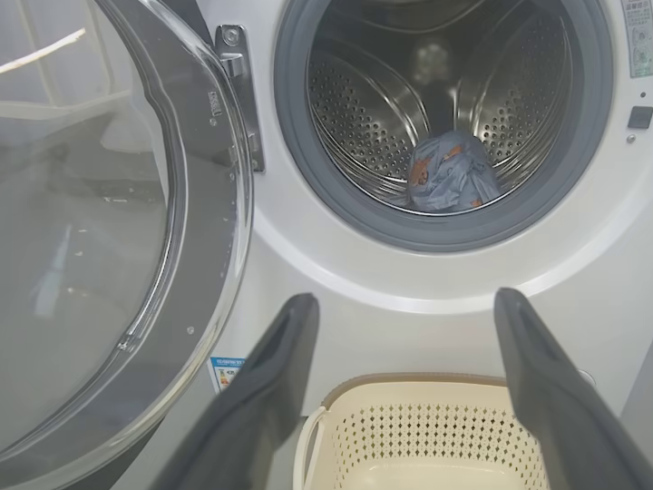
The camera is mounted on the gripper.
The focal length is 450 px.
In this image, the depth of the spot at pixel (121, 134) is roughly 315 mm.
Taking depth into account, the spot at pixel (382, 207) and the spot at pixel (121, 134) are 282 mm apart.
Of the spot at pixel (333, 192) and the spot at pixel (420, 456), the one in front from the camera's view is the spot at pixel (333, 192).
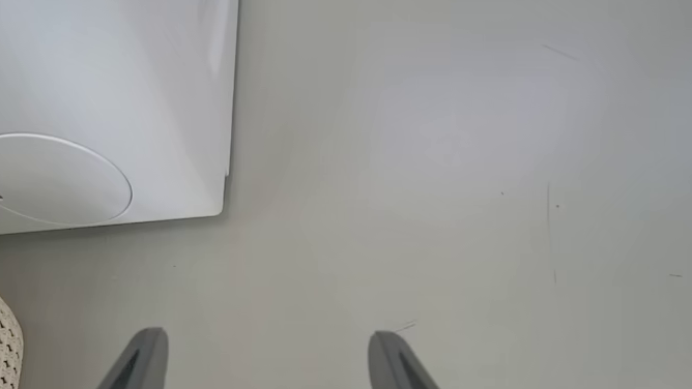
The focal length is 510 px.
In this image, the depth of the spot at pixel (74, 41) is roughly 229 mm.
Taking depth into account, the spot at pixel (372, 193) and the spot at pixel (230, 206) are 108 mm apart.
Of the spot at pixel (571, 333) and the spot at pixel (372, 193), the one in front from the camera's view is the spot at pixel (571, 333).
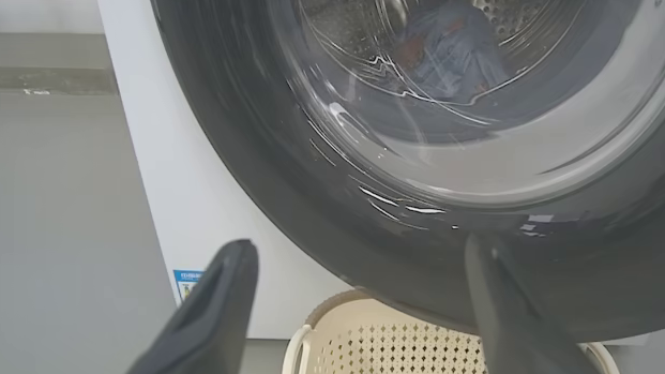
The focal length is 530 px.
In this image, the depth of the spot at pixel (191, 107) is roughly 480 mm.
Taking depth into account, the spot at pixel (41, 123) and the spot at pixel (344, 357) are 888 mm apart.
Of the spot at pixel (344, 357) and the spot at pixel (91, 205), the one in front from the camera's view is the spot at pixel (344, 357).
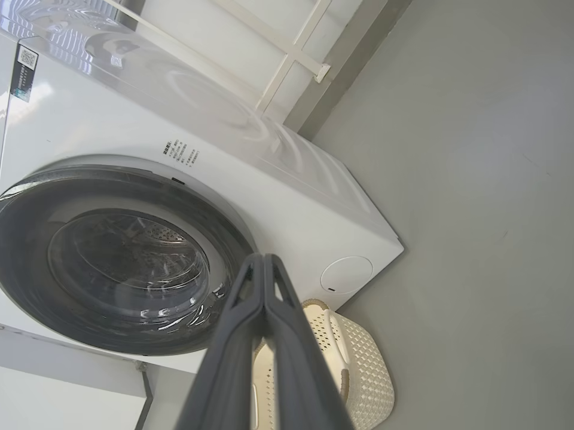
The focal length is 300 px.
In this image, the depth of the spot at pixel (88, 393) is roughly 1437 mm.
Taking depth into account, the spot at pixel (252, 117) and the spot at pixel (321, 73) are 638 mm apart.
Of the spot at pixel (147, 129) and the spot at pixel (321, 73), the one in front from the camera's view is the spot at pixel (147, 129).
